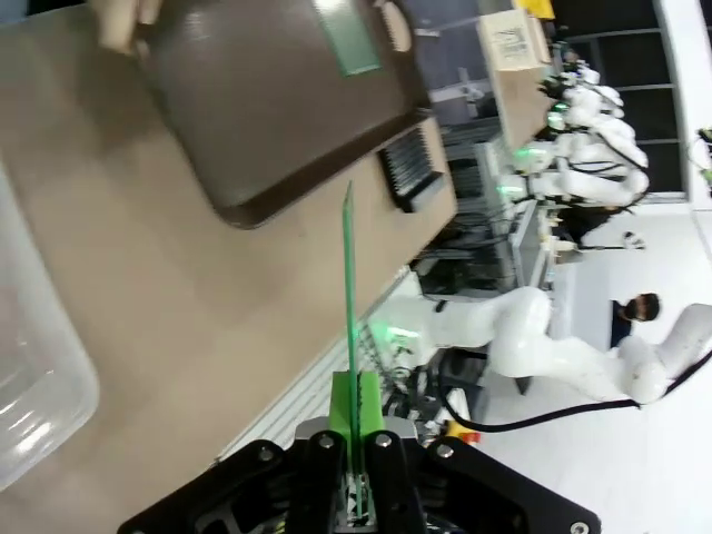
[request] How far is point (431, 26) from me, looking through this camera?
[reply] 303.0 cm
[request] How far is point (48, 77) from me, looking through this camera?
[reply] 29.7 cm
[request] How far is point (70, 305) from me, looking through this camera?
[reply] 34.2 cm
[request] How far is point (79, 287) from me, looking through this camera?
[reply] 35.0 cm
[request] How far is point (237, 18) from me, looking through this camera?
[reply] 32.0 cm
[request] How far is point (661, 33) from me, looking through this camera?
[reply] 367.1 cm
